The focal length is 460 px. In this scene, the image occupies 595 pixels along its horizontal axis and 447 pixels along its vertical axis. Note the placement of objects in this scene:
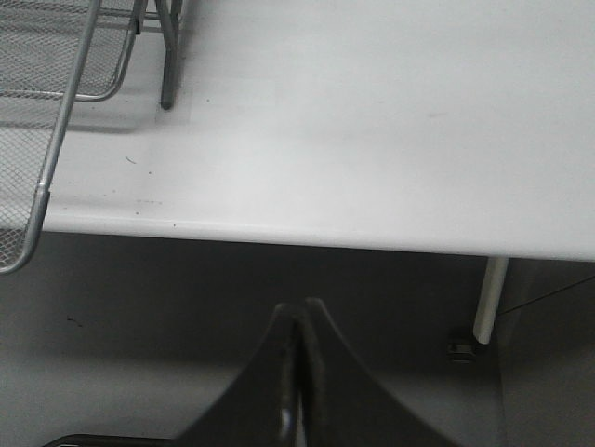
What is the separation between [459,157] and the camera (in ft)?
1.331

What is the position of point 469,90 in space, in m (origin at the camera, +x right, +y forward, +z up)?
(0.164, 0.433, 0.114)

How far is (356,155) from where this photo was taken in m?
0.403

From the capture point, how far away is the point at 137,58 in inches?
17.08

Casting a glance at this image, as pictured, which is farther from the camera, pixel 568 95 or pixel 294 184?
pixel 568 95

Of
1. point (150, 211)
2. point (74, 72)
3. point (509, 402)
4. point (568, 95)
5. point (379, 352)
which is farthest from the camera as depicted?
point (379, 352)

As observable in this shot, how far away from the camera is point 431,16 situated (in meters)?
0.466

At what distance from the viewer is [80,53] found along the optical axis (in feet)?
0.974

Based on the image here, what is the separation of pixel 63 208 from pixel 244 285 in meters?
0.692

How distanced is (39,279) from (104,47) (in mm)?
812

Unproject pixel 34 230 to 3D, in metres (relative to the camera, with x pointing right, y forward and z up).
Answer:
(-0.143, 0.254, -0.010)

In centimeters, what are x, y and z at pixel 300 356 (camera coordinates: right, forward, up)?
(0.1, 8.6, -2.7)

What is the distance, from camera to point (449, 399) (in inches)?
38.00

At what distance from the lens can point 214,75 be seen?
0.430m

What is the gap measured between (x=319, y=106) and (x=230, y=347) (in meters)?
0.721

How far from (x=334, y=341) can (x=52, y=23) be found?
1.529ft

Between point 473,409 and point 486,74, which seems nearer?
point 486,74

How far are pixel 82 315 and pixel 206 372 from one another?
30.7 cm

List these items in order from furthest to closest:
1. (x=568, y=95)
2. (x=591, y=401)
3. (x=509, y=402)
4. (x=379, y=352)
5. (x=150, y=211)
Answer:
(x=379, y=352) → (x=509, y=402) → (x=591, y=401) → (x=568, y=95) → (x=150, y=211)

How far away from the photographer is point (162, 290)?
3.411 feet

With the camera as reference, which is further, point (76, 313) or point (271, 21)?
point (76, 313)

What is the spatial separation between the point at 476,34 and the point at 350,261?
2.063ft

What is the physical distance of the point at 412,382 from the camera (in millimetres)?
980
